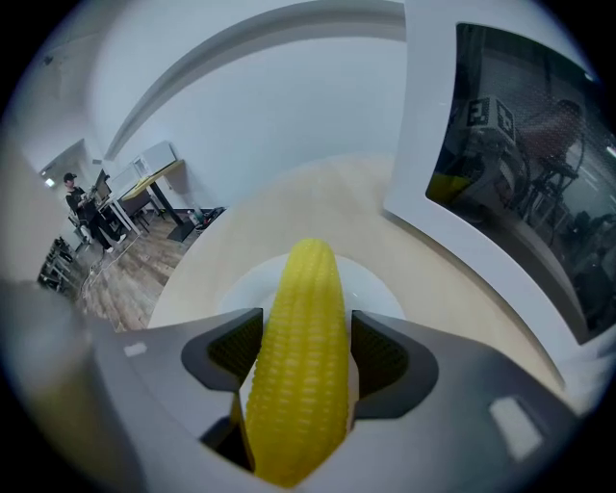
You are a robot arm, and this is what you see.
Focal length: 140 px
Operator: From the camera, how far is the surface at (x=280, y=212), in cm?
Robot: 21.7 cm from the camera.
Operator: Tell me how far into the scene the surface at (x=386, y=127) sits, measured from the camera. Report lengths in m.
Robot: Roughly 0.645 m from the viewpoint.
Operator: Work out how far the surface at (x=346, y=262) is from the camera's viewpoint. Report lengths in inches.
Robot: Close to 5.2 in.
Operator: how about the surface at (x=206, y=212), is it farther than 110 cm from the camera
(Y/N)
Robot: Y
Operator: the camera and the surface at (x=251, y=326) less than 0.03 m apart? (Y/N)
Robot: N
